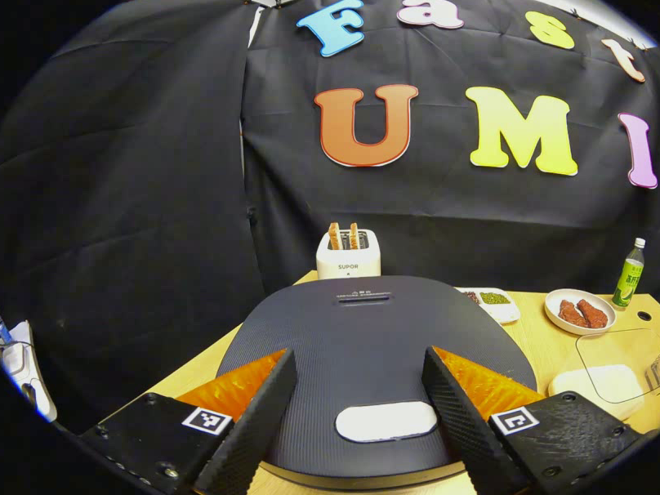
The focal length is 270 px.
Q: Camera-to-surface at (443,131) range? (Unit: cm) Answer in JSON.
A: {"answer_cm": 60.6}
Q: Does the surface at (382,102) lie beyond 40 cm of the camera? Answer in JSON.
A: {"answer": true}
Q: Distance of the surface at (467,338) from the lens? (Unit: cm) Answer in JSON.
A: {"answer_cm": 15.7}
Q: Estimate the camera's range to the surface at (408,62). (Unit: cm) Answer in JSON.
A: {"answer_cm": 56.5}
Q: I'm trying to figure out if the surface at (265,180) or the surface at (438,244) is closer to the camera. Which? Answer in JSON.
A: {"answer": "surface at (438,244)"}
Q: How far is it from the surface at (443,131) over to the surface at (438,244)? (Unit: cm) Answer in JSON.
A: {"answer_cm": 37.2}
